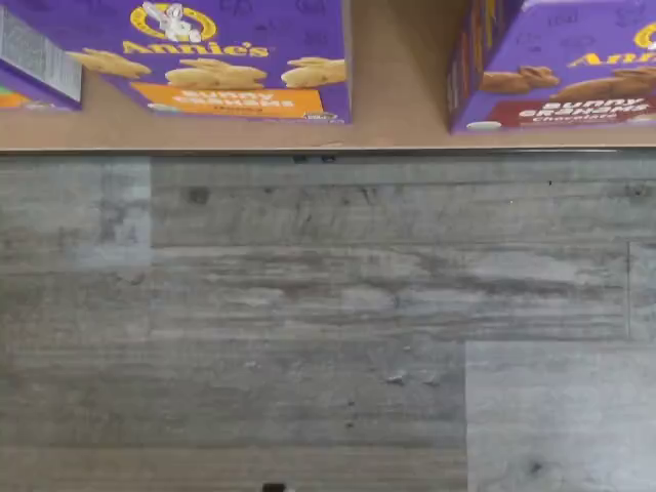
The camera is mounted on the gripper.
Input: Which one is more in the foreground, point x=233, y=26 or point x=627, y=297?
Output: Point x=233, y=26.
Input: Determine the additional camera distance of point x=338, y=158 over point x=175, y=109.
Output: 0.093 m.
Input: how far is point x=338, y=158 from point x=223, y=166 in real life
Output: 0.092 m.
